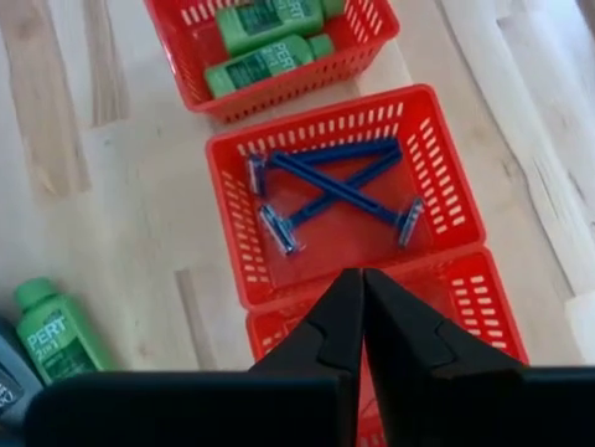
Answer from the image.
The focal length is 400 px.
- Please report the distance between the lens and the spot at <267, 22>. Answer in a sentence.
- The distance from the camera to the spot at <267, 22> comes out to 290 mm.
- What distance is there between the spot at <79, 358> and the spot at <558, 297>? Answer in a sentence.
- The straight-line distance between the spot at <79, 358> and the spot at <558, 297> is 335 mm.
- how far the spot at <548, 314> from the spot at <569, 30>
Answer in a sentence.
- distance from the spot at <548, 314> to the spot at <569, 30> is roughly 229 mm
